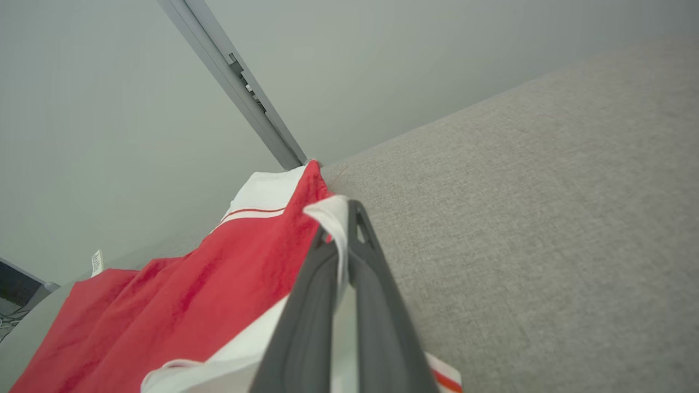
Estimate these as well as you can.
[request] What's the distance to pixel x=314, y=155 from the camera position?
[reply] 611 mm
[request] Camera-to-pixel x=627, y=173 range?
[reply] 144 mm
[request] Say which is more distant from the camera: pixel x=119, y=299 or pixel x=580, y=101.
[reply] pixel x=119, y=299
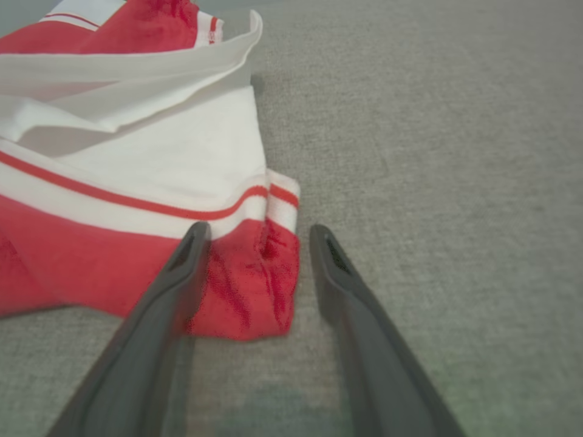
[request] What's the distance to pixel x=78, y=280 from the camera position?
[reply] 84 mm
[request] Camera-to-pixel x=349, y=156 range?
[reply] 117 mm
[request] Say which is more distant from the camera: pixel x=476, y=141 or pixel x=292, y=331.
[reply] pixel x=476, y=141
